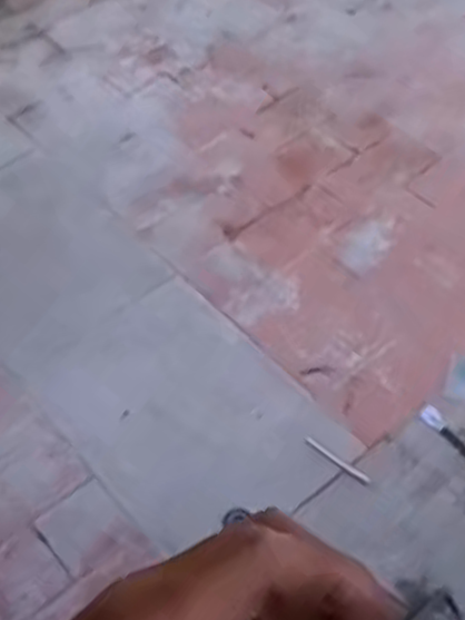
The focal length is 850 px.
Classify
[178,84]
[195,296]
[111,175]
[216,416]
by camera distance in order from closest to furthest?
[216,416] → [195,296] → [111,175] → [178,84]

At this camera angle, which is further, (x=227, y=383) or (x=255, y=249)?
(x=255, y=249)

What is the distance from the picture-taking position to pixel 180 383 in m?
1.790

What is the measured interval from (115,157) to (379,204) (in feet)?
2.314

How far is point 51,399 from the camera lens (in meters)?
1.753

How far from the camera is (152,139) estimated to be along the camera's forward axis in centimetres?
232.2

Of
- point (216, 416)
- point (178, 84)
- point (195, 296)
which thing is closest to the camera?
point (216, 416)

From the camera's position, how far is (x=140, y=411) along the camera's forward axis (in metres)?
1.755

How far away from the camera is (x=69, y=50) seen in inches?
101.41

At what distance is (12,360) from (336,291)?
2.464 feet

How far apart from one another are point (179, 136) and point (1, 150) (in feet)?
1.604

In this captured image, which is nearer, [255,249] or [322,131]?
[255,249]

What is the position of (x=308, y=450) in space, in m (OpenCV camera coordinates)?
(0.150, 0.278, 1.715)

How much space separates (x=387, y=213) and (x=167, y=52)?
0.911m

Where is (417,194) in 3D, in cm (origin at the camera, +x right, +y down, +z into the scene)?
(46.7, -29.4, 218.8)

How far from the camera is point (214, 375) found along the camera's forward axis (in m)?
1.800

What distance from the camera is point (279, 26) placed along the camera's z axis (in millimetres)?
2629

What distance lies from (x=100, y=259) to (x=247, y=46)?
36.49 inches

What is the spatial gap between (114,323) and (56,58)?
1072 mm

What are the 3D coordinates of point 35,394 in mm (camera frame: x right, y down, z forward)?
(-414, 177, 1760)

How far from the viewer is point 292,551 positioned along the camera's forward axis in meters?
0.249

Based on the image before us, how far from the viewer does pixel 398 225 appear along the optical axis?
2.132 m
